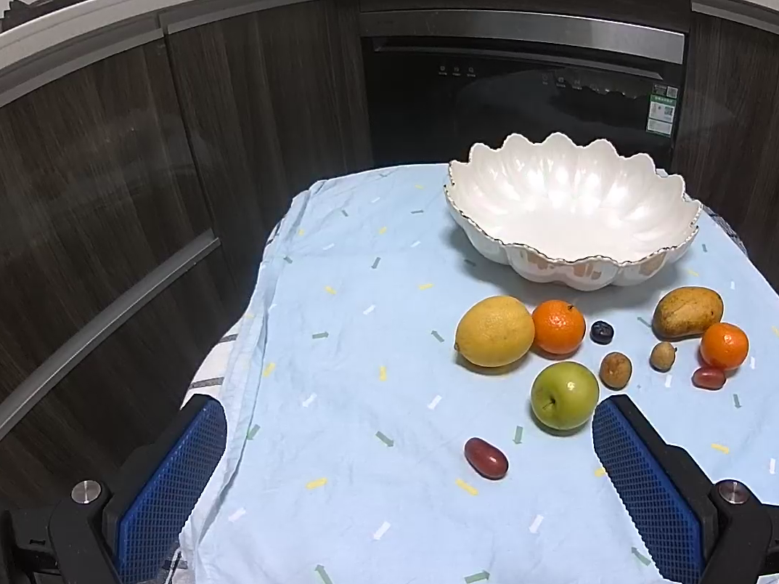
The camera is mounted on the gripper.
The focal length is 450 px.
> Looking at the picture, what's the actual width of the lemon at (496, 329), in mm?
60 millimetres
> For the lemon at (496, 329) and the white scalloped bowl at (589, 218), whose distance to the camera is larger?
the white scalloped bowl
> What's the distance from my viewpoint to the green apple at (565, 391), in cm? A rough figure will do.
28 centimetres
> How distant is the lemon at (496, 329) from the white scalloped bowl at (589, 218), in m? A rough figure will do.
0.27 metres
